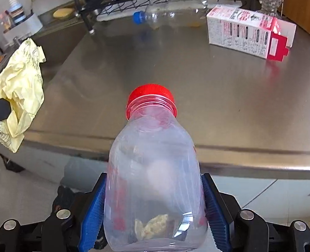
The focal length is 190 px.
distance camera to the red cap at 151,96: 5.7 inches
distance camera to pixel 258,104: 8.9 inches
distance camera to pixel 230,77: 10.3 inches
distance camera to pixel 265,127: 8.1 inches
